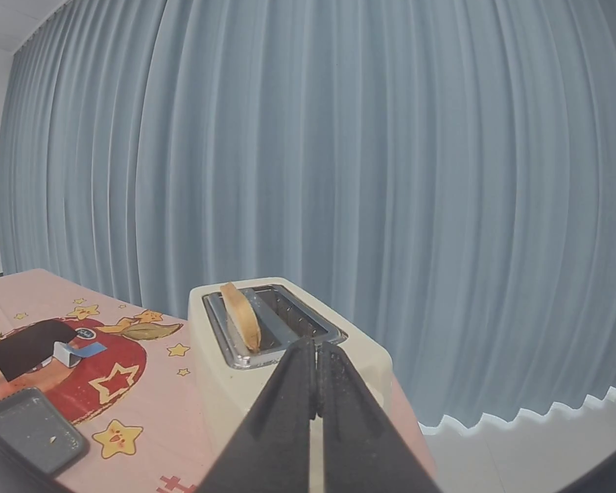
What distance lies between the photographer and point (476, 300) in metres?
0.845

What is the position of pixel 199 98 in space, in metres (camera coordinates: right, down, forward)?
(-0.492, -0.641, 0.960)

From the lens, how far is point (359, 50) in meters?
0.734

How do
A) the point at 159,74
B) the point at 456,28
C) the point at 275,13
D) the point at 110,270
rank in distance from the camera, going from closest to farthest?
the point at 456,28
the point at 275,13
the point at 159,74
the point at 110,270

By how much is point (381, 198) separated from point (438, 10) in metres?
0.789

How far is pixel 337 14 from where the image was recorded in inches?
30.20

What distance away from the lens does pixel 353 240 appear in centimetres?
87.5

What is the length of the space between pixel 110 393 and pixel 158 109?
3.838 ft

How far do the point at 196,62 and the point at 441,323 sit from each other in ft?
4.960

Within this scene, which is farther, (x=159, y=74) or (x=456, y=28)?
(x=159, y=74)

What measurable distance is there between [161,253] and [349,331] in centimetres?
118.7

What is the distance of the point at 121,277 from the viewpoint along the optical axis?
1.223 meters

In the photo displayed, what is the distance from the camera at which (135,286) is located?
1.183m

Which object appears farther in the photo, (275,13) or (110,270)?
(110,270)

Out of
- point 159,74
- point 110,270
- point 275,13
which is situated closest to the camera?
point 275,13

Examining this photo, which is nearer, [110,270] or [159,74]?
[159,74]

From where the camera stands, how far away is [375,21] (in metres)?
0.716

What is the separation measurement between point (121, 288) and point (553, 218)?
6.695ft

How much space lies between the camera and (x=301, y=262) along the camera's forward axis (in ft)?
3.068

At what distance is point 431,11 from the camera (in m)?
0.650

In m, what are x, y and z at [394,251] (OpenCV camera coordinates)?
(0.307, 0.021, 0.877)

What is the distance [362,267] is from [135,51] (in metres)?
1.585

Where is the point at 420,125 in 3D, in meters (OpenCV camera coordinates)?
(0.386, -0.406, 0.758)
